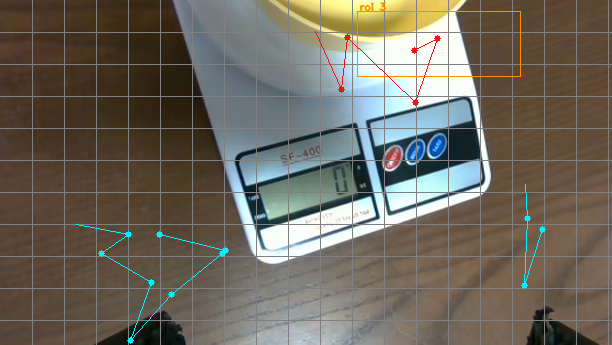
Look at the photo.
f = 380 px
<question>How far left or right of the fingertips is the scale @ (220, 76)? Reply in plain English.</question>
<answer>Approximately 2.7 in to the left.</answer>
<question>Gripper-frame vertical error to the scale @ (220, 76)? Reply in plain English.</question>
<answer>Estimate: 1.9 in up.</answer>
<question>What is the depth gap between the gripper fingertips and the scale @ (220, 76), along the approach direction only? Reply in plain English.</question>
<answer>5.0 in or so.</answer>
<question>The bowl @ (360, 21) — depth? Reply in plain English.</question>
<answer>I'd say 7.4 in.</answer>
